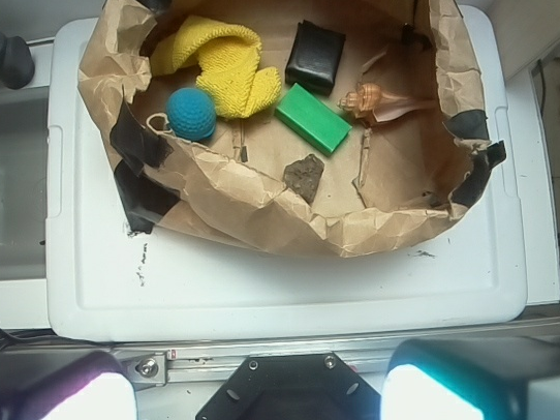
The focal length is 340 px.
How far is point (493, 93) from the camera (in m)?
0.30
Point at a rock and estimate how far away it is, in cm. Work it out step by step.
Location: (304, 176)
Edge pixels: (291, 163), (318, 184)
Span in the image = √((318 - 291)² + (184 - 163)²) = 34 px
Real span ≈ 2.8 cm
Distance from the camera = focal length × real span / span in the image = 340 × 2.8 / 34 = 28.0 cm
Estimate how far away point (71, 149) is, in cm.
29.7
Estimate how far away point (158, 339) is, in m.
0.29
